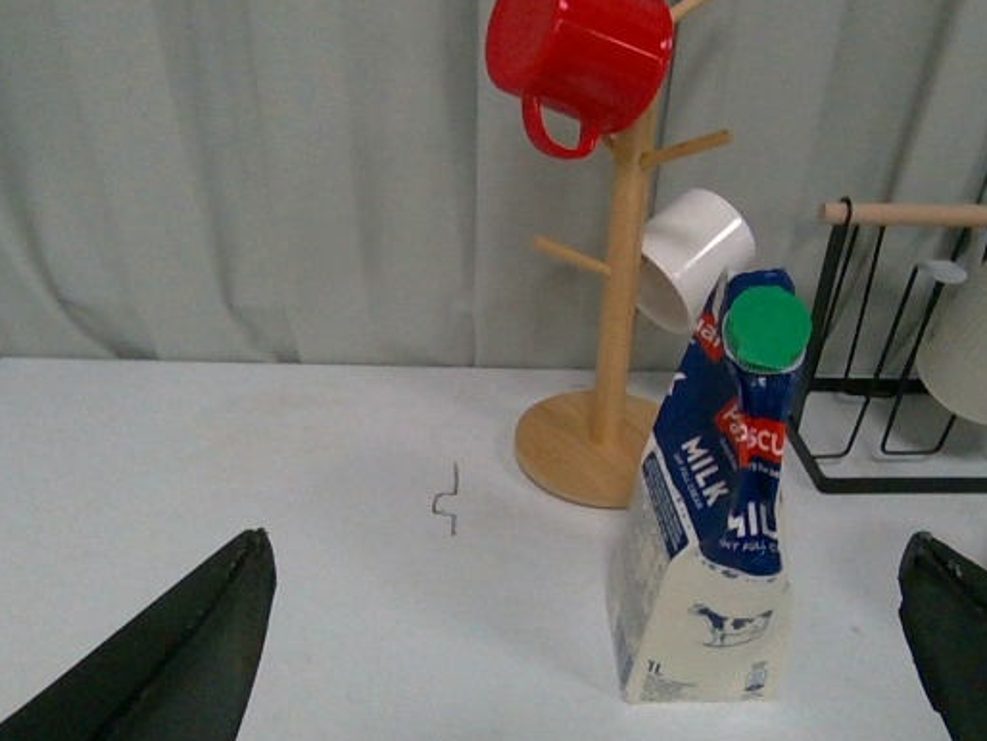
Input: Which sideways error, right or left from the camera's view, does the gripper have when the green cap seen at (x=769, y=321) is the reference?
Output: left
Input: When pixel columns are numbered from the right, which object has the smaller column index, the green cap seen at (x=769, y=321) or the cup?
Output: the green cap
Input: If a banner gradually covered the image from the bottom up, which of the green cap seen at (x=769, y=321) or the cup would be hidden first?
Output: the green cap
